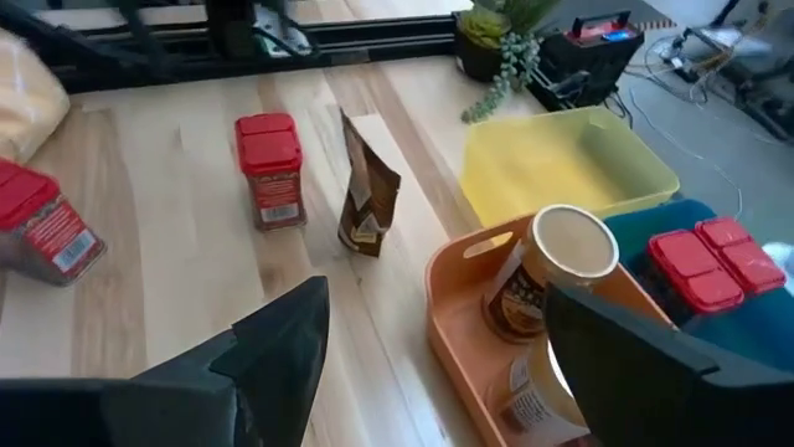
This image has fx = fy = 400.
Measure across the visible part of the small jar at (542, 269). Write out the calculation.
Physical span ≈ 12.0 cm
Endpoints: (485, 319), (600, 220)
Span in pixels = √((600 - 485)² + (319 - 220)²) = 152 px
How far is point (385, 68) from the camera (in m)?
0.557
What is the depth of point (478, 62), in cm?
53.5
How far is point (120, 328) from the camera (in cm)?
29.8
